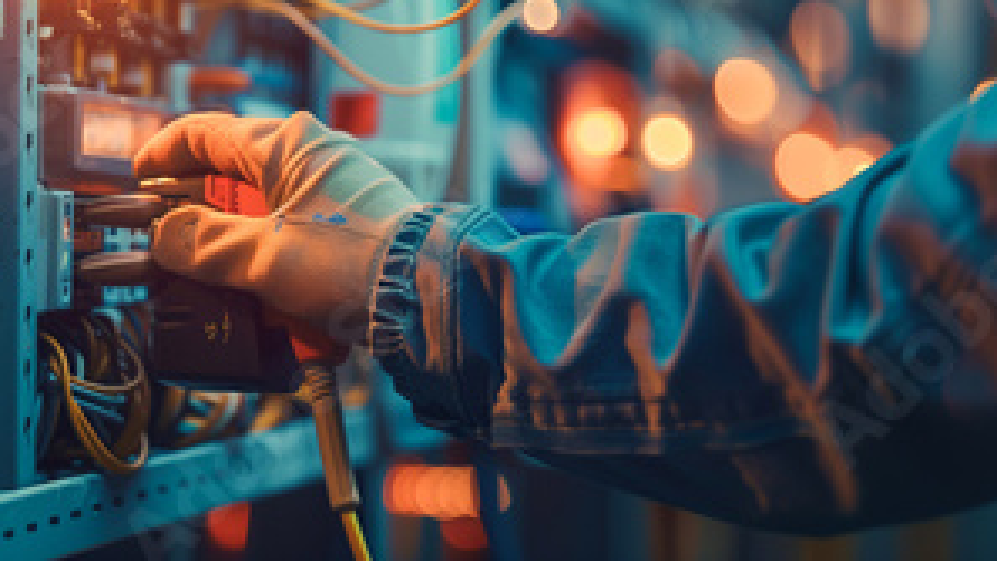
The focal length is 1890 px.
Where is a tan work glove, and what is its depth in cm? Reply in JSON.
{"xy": [300, 220], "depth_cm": 106.0}
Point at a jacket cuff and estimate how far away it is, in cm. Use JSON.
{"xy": [428, 320], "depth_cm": 101.2}
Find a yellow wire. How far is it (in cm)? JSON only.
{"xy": [85, 424], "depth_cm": 111.2}
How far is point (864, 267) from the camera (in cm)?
91.4
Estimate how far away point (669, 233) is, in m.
1.001
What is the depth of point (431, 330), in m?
1.011
